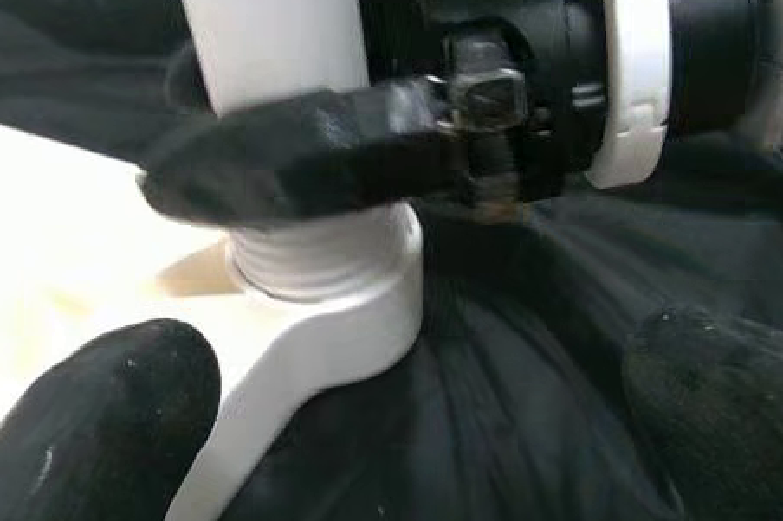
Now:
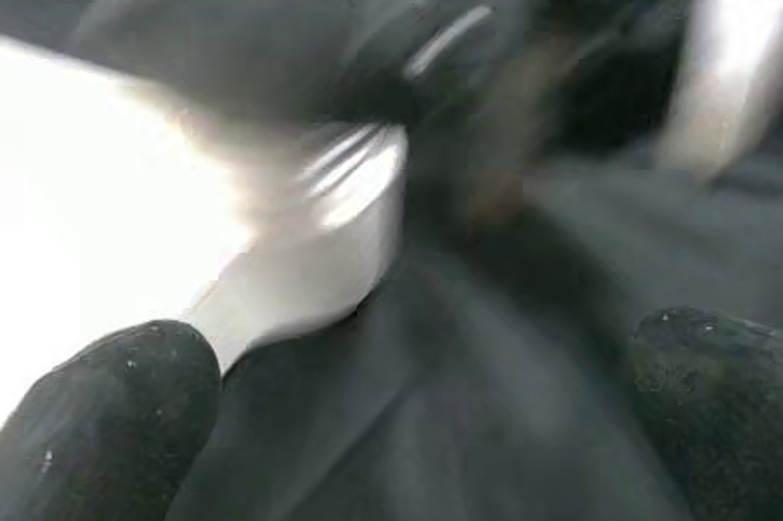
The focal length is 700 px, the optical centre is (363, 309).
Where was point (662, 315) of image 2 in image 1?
on the gripper
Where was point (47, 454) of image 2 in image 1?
on the gripper
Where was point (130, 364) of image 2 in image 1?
on the gripper
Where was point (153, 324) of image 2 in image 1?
on the gripper
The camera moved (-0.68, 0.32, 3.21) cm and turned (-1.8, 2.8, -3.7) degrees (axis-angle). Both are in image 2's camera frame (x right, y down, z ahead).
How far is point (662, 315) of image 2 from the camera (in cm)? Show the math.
Same point in image 1: it moves with the camera, so can't triangulate
Depth ≈ 9.1 cm
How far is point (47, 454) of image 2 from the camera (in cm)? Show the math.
Same point in image 1: it moves with the camera, so can't triangulate
Depth ≈ 6.3 cm
